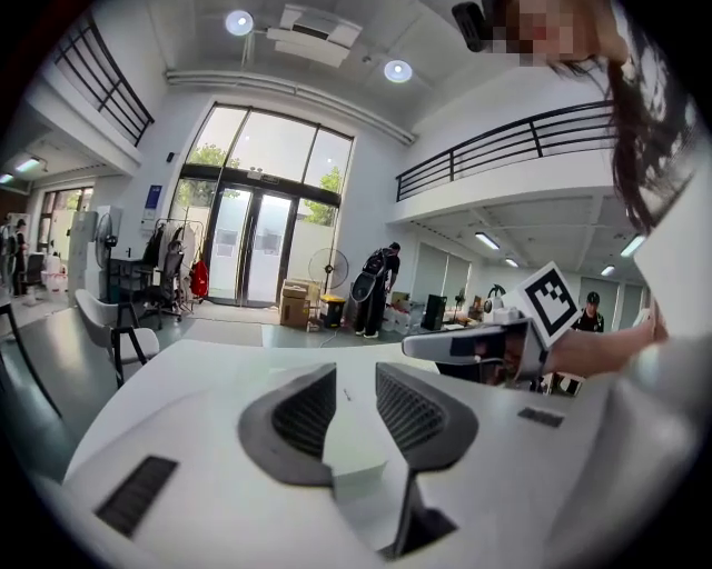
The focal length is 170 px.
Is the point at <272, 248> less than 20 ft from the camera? yes
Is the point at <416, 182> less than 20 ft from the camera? yes
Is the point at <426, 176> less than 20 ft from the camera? yes
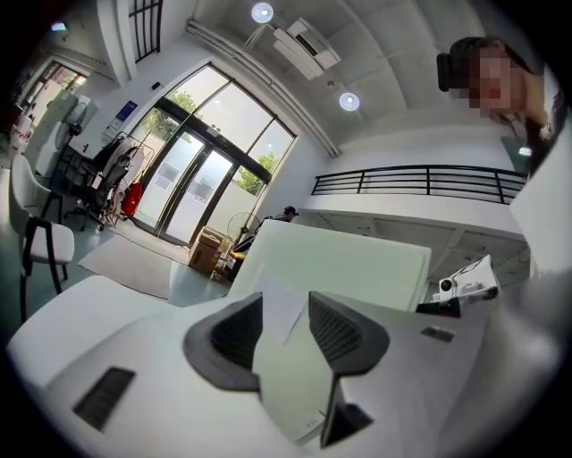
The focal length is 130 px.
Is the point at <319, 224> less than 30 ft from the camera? yes
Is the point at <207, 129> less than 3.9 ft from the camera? no
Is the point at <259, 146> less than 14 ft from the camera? yes
